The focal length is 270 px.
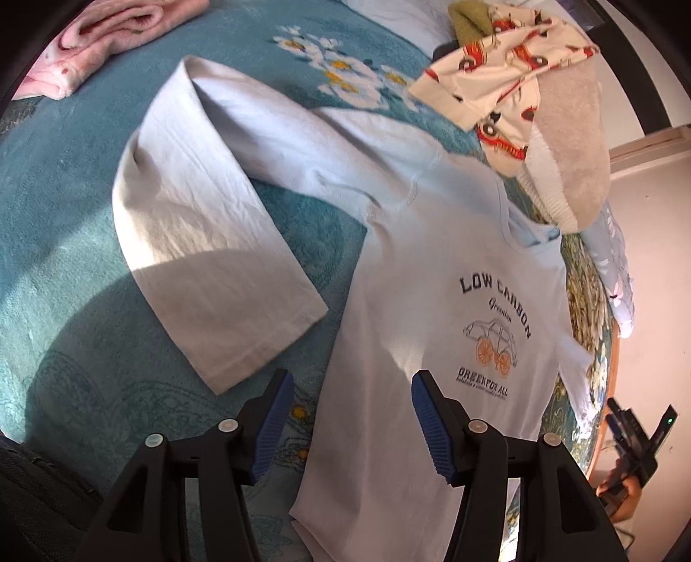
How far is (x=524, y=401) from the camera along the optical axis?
23.1cm

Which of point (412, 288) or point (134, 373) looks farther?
point (412, 288)

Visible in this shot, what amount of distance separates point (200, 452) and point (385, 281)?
5.69 inches

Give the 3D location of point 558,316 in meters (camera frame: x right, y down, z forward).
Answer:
(0.291, 0.019, 0.287)

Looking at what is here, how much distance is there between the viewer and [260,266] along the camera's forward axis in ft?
0.452

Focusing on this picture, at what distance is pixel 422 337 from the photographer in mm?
183

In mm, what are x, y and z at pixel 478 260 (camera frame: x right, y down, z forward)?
(115, -37, 215)

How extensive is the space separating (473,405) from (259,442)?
0.190 metres

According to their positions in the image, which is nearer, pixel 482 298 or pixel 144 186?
pixel 144 186

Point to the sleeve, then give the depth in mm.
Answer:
(203, 242), 124 mm

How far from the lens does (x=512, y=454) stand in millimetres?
63

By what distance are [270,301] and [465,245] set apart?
0.166m

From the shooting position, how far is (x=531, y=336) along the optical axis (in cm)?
24.5

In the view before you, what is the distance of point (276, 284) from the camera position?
0.141 metres

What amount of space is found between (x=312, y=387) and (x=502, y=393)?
0.606 feet

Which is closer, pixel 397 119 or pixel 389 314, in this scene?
pixel 389 314

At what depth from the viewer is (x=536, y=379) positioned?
0.809 ft

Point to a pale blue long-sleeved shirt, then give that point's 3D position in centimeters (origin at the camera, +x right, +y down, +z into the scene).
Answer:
(432, 268), at (6.3, -2.6, 19.3)

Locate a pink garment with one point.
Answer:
(91, 48)

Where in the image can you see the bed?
(65,260)

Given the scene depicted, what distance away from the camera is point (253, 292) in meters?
0.135
